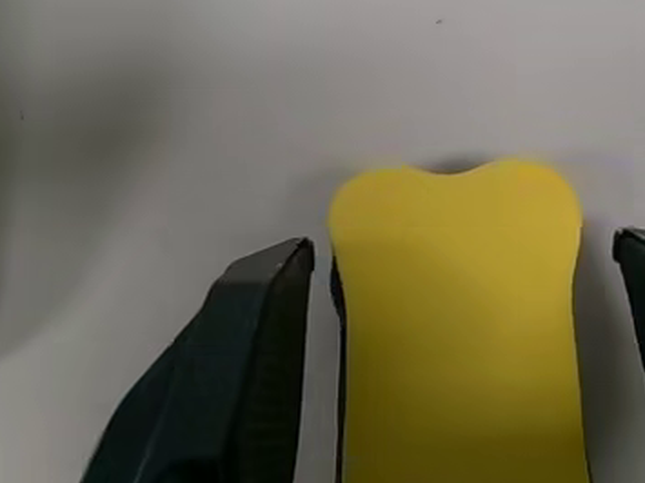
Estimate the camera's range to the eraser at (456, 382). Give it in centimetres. 9.0
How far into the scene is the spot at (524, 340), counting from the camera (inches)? 3.6
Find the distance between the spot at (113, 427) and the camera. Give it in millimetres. 67
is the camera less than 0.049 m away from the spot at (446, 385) no
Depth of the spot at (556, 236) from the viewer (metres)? 0.096
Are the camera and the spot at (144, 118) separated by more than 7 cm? yes
